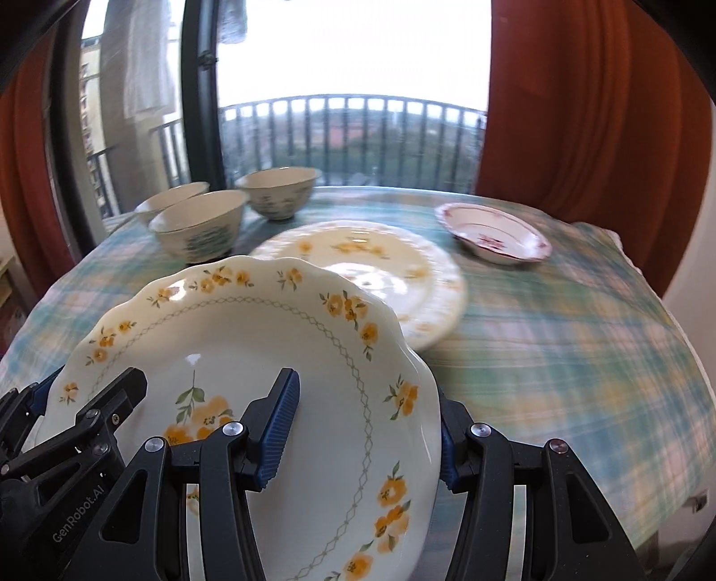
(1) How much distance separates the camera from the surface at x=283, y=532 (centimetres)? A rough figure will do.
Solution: About 8 cm from the camera.
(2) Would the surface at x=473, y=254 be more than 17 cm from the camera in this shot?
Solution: yes
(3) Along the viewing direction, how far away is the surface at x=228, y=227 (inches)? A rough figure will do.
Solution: Roughly 10 in from the viewpoint.
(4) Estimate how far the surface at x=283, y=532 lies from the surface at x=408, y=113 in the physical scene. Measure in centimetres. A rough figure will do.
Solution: Straight line: 72 cm.
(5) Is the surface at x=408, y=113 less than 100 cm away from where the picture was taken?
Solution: yes
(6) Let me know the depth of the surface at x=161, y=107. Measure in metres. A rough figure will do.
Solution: It's about 0.77 m away.
